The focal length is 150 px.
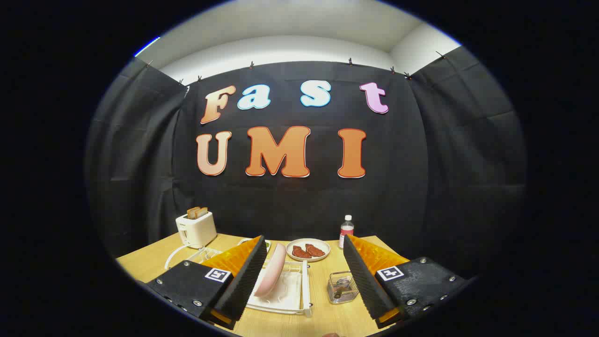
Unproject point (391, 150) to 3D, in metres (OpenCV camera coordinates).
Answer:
(0.509, -0.156, 0.762)

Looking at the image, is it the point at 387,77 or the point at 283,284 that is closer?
the point at 283,284

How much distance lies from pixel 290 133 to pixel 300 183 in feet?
1.013

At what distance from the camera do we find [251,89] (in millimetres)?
796

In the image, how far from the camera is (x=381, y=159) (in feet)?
2.513

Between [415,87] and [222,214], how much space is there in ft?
5.206

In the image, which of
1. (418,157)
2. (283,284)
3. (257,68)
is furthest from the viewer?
(257,68)

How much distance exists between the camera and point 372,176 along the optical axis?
0.769 m

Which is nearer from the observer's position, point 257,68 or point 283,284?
point 283,284

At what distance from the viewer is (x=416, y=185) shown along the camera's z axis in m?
0.714

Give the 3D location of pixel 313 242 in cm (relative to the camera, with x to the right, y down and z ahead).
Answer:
(5.4, 36.8, 66.0)

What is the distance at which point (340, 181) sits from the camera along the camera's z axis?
0.773 m

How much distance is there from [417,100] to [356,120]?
0.521 meters

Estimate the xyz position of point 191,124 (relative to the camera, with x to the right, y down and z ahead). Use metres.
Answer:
(-0.786, -0.406, 0.816)

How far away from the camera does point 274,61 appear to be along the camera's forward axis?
0.797 m

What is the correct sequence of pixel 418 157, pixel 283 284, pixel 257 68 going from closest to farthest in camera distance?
pixel 283 284 → pixel 418 157 → pixel 257 68

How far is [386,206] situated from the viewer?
76.2cm

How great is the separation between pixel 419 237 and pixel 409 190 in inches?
14.86

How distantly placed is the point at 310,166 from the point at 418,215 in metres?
0.742

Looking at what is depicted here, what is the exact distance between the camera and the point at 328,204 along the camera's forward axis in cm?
77.3

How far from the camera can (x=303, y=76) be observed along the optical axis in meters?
0.784

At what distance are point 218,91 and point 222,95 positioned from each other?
82 mm
